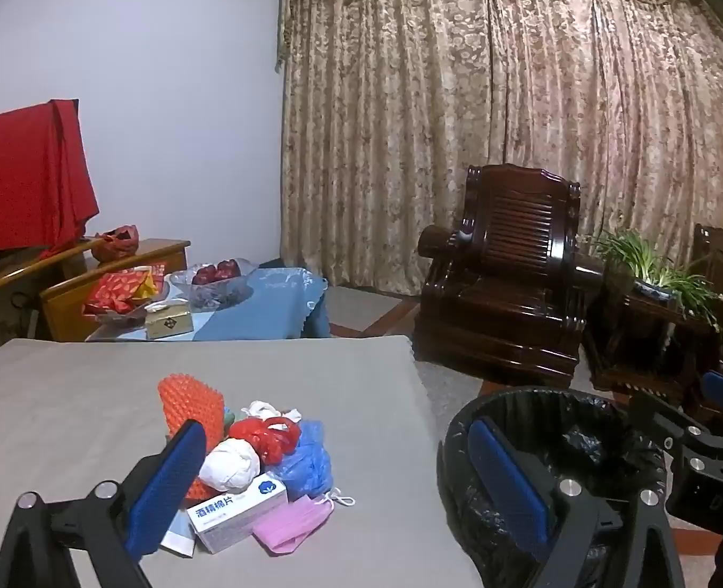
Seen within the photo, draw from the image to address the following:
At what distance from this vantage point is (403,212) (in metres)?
2.244

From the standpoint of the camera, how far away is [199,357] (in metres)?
0.595

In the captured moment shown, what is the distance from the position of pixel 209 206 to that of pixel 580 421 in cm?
227.5

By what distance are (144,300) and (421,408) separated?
718 mm

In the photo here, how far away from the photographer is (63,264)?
932mm

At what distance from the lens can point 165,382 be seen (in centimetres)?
30.8

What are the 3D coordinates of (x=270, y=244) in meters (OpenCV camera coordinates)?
(-0.759, -0.425, 2.651)

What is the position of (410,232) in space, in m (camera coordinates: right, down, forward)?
(0.349, -0.437, 2.263)

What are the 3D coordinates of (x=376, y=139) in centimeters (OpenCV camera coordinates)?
(12.3, -110.9, 215.7)

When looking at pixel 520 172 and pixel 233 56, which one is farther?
pixel 233 56

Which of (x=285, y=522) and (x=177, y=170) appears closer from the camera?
(x=285, y=522)

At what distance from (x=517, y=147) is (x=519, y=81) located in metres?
0.452

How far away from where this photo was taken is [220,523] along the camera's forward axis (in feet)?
0.727

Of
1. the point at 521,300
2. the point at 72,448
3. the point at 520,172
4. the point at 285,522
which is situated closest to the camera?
the point at 285,522

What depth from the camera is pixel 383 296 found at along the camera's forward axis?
2.370 m

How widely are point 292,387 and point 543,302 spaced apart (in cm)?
130.4

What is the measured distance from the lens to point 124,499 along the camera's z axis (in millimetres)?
55

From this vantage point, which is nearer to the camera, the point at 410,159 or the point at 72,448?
the point at 72,448

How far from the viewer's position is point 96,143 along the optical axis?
117.8cm

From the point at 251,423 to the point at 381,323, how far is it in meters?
1.637

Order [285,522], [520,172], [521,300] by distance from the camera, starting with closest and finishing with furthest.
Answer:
[285,522] < [521,300] < [520,172]

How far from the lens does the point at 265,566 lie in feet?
0.736

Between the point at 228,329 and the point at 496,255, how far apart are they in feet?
5.007
